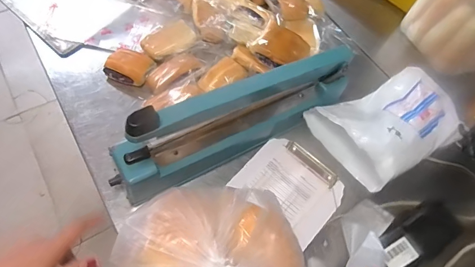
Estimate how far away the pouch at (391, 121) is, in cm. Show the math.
Endpoints: (334, 157), (440, 87)
Actual size ≈ 21.8 cm
Size in the image = √((440 − 334)² + (157 − 87)²) = 127 px
Focal length ≈ 360 px
Distance = focal length × actual size / size in the image = 360 × 21.8 / 127 = 61.8 cm
